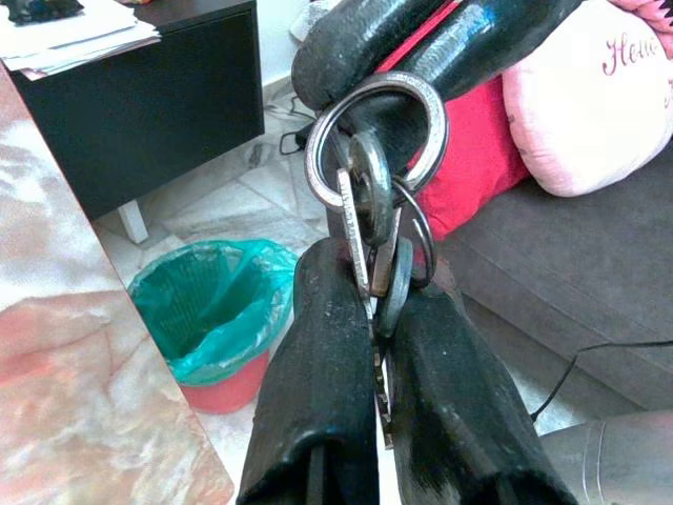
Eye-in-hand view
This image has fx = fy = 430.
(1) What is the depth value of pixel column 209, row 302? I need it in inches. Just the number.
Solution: 32.8
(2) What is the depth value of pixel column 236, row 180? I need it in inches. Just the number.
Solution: 51.4
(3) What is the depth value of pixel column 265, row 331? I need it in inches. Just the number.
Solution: 27.1
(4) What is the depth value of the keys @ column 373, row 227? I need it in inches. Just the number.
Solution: 2.8
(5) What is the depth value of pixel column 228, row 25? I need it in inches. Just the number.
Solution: 34.0
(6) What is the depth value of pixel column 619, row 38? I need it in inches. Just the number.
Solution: 23.4
